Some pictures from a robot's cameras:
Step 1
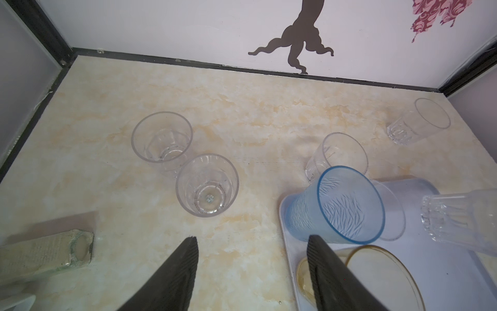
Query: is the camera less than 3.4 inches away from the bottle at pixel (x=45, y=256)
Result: no
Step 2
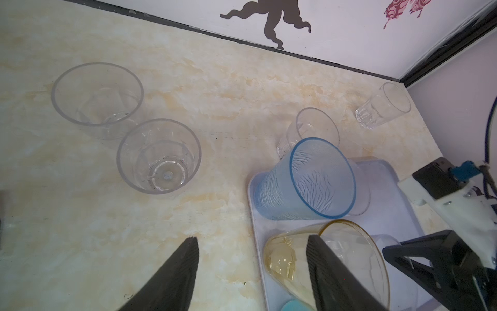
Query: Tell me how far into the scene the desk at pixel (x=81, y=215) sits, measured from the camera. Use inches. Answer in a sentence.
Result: The desk at pixel (x=81, y=215) sits about 8.6 inches away.
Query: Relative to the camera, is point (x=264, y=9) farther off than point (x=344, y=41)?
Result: no
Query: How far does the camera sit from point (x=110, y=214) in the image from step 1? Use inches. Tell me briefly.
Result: Somewhere near 10.8 inches.
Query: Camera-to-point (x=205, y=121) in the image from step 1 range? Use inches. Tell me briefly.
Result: 15.2 inches or so.
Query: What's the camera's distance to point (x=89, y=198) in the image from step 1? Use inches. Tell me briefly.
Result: Estimated at 11.1 inches.
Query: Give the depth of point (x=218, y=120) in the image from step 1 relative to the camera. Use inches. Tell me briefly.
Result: Around 15.5 inches.
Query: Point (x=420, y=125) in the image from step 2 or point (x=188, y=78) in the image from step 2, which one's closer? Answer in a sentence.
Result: Point (x=188, y=78) in the image from step 2 is closest.
